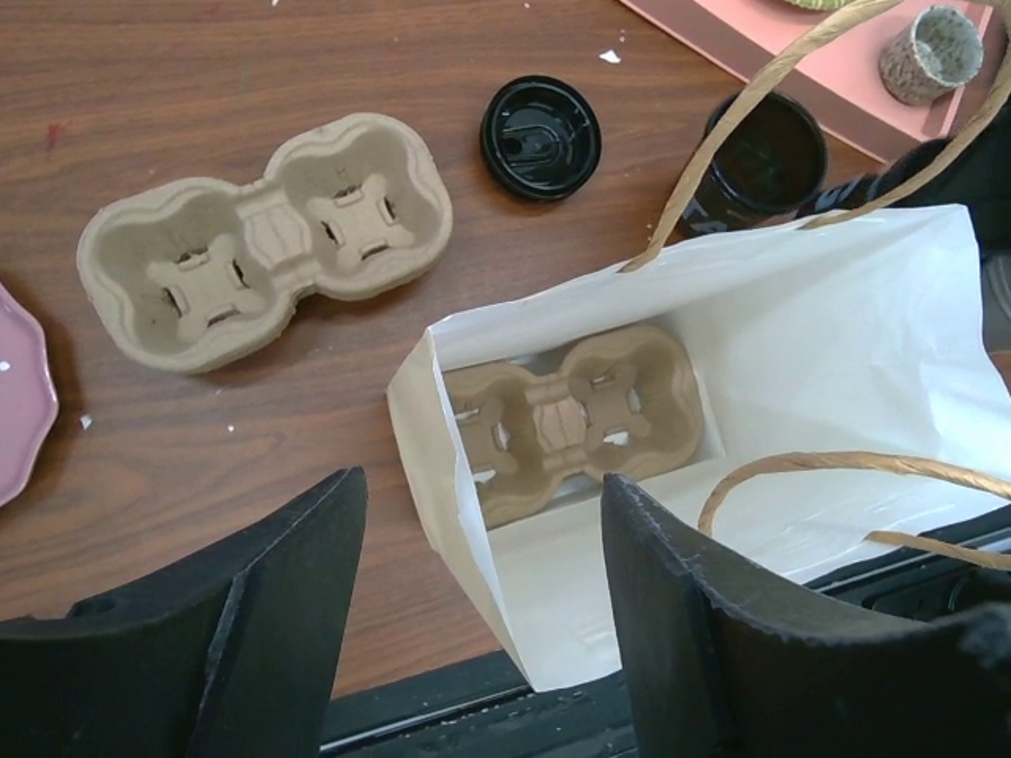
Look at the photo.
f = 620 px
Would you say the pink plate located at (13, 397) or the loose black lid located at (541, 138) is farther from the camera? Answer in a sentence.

That's the loose black lid.

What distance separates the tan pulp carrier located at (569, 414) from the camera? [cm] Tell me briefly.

Around 46.8 centimeters.

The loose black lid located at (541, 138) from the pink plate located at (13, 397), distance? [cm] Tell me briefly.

Roughly 38.8 centimeters in a straight line.

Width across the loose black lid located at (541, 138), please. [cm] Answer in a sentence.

I'd put it at 9.0 centimeters.

